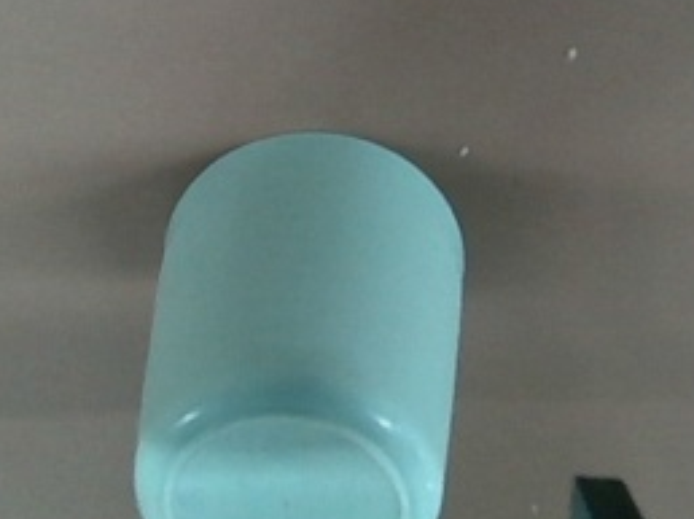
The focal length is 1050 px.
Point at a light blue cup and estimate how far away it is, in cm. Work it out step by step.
Position in the image: (310, 286)
Edge pixels: (148, 352), (453, 388)
Size in the image = sqrt((453 - 148)**2 + (388 - 352)**2) = 307 px
Real size ~ 6.2 cm
Depth = focal length * real size / size in the image = 1050 * 6.2 / 307 = 21.2 cm
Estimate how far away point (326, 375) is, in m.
0.184
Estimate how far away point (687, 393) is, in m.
0.275
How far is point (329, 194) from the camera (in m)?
0.232
